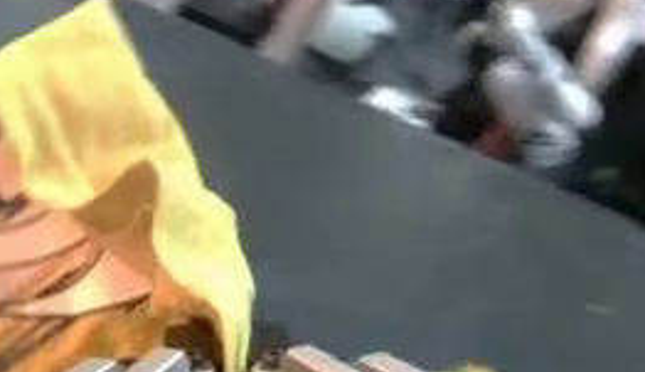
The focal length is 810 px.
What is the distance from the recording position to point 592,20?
2199 mm

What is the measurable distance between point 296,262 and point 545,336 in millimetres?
239

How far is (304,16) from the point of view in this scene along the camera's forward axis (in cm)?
173.1

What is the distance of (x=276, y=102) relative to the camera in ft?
2.197

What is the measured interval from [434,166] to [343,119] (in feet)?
0.345

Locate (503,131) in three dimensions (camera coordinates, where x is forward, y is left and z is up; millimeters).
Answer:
(2468, -516, 162)

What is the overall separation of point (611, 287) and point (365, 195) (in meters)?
0.313

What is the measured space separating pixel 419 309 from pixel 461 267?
10.0 cm

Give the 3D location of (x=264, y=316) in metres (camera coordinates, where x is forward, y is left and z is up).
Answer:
(0.456, 0.034, -0.072)

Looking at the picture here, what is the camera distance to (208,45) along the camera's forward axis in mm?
666

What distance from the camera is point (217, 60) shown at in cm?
65.6

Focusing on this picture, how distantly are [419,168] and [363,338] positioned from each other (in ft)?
0.908

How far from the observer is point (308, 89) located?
2.391 feet

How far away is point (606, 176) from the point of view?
337.3 cm

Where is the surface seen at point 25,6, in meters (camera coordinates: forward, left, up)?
(0.530, 0.205, 0.124)

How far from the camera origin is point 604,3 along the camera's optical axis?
2.152m

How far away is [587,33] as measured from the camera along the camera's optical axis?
222.2cm
